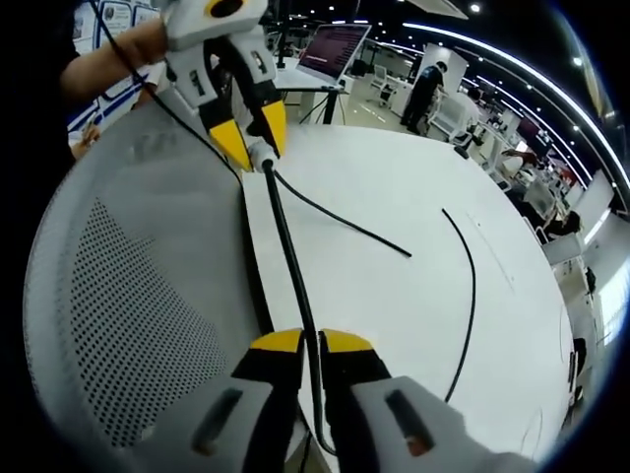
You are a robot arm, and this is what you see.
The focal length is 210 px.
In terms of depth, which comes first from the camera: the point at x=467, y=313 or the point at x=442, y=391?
The point at x=442, y=391.
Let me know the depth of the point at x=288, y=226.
338 mm.
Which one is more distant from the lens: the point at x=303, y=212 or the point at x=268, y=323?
The point at x=303, y=212.
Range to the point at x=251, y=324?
240 mm.
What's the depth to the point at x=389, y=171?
507 mm.
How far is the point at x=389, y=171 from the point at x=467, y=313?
392 mm.
